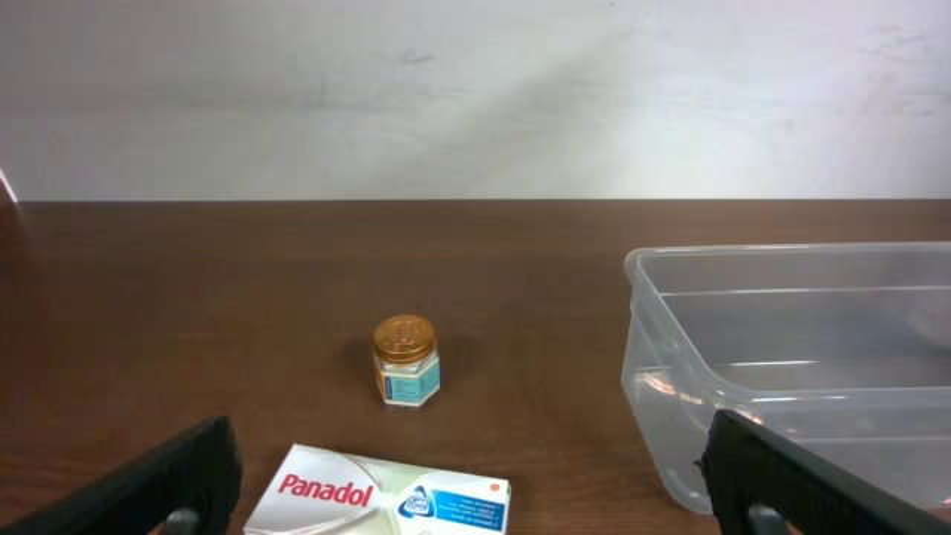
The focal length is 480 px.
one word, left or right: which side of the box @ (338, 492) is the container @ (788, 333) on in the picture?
Right.
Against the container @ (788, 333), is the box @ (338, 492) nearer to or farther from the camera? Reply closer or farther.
Closer.
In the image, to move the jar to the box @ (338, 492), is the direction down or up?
Down.
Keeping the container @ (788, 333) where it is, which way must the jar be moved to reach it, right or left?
Right.
